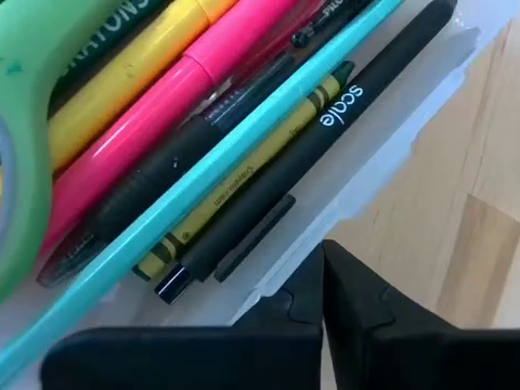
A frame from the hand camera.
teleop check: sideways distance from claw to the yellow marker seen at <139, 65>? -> 4.8 cm to the left.
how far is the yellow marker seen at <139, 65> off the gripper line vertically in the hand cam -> 5.7 cm up.
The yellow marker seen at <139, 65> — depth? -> 8.7 cm.
